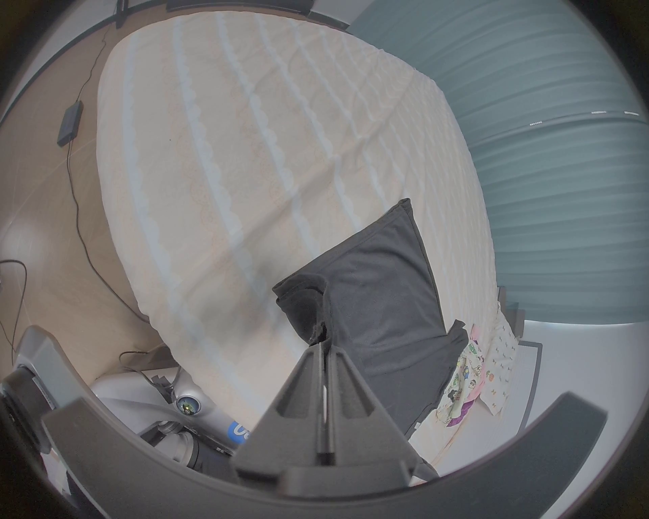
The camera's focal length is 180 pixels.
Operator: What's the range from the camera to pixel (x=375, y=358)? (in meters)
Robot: 0.246 meters
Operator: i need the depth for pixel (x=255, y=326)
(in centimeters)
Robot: 16.9 centimeters
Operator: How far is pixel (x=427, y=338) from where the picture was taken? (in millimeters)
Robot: 328 millimeters
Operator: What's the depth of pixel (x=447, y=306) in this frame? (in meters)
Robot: 0.407 meters
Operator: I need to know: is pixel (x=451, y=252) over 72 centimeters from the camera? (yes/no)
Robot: No
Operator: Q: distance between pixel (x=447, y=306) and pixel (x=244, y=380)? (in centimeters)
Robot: 48.9 centimeters
